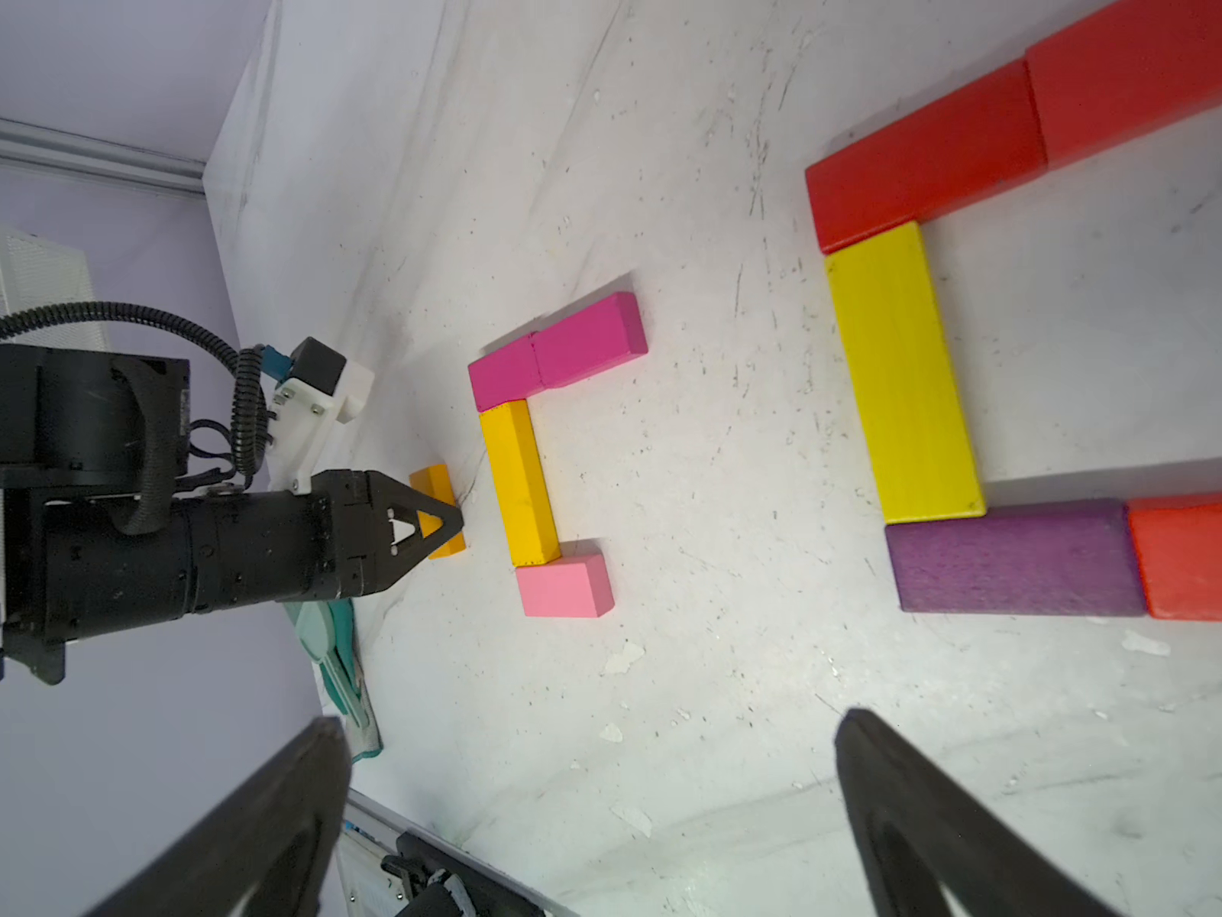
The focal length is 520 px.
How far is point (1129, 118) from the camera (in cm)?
13.2
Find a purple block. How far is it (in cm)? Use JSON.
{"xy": [1047, 558], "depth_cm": 15.3}
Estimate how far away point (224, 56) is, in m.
0.522
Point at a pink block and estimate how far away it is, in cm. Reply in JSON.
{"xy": [563, 587], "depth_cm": 29.4}
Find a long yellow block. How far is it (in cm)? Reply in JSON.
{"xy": [894, 335], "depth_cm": 17.2}
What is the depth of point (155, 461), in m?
0.232
